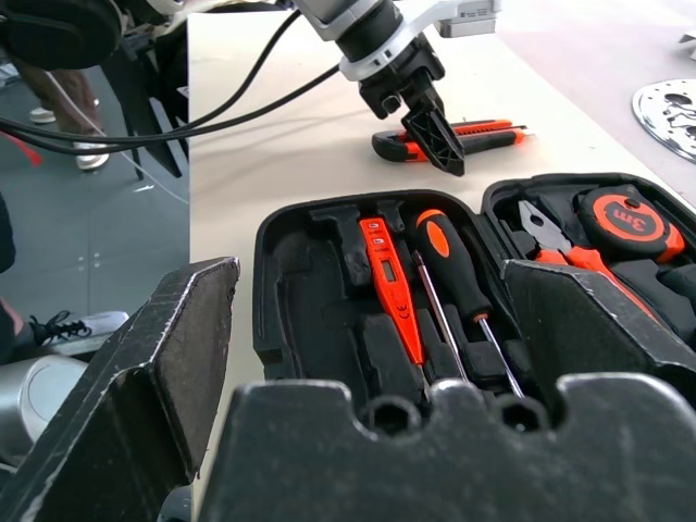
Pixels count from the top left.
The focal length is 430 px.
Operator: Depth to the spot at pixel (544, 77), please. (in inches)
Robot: About 19.0 inches.
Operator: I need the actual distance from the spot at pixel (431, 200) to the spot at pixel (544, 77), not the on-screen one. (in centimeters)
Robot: They're about 30.5 centimeters apart.
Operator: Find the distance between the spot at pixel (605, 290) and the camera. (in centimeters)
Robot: Its depth is about 7.0 centimeters.
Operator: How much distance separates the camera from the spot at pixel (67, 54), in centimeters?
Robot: 26.3 centimeters.
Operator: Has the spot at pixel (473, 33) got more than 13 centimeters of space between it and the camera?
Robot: yes
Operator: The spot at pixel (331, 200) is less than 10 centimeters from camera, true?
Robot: no
